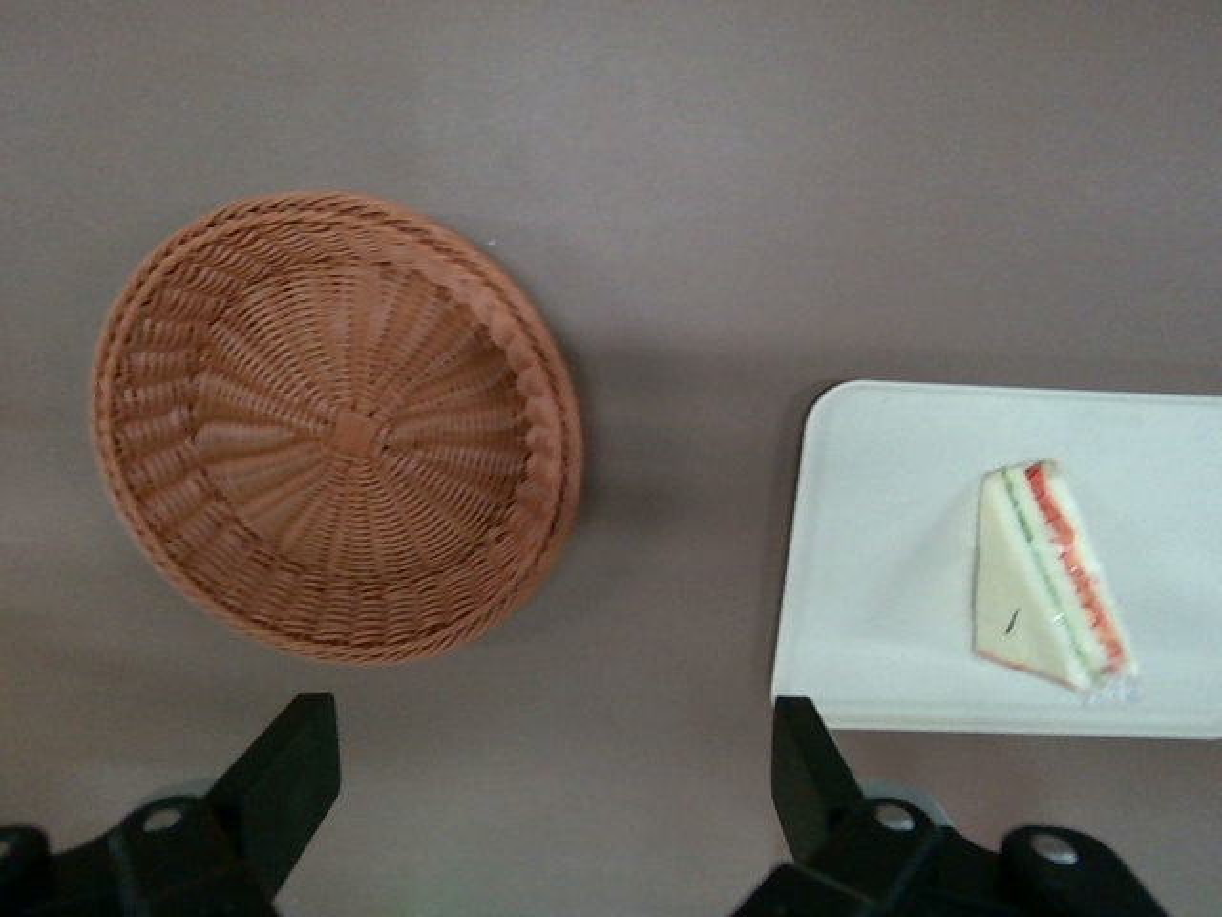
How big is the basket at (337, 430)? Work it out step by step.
Real size ~ 28.8 cm
Edge pixels: (94, 427), (579, 427)
Size in pixels = 579 - 94 = 485 px
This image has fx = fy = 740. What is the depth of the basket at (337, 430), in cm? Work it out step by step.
Depth = focal length * real size / size in pixels = 740 * 28.8 / 485 = 43.9 cm
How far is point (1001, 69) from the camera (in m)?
0.434
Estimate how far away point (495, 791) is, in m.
0.585
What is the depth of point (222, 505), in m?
0.494
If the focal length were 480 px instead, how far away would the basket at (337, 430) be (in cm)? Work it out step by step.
Depth = focal length * real size / size in pixels = 480 * 28.8 / 485 = 28.5 cm
